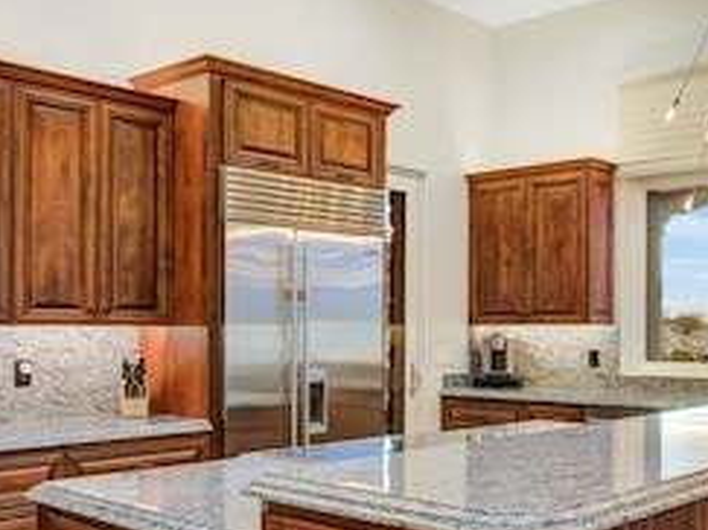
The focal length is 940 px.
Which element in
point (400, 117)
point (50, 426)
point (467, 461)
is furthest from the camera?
point (400, 117)

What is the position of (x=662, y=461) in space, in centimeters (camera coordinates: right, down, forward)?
(70, 45, 204)

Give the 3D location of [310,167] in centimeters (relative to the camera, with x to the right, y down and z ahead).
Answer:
(-21, -50, 503)

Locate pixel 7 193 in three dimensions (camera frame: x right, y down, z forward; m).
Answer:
(-1.50, -0.30, 4.27)

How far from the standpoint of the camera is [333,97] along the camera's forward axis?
17.0ft

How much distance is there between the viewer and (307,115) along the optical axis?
5031mm

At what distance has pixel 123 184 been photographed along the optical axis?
4.70 m

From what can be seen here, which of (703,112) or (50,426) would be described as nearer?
(50,426)

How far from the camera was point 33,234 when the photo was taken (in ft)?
14.3

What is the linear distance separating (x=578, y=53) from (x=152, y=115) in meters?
3.37

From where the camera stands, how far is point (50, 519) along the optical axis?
8.48 feet

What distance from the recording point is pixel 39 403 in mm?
4646

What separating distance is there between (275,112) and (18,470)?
2.13 metres

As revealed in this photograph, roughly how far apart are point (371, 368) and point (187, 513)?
3.01m

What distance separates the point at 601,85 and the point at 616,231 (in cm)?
104

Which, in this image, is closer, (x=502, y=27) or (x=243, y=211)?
(x=243, y=211)

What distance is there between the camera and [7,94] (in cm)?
430

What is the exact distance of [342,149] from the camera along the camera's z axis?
17.1ft

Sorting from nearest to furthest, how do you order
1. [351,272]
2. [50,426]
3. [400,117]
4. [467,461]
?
[467,461], [50,426], [351,272], [400,117]

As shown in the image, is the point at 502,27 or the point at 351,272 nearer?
the point at 351,272

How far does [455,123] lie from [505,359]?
1.79 m

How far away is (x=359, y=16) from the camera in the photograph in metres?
6.33

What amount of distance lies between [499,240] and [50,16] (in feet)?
11.0
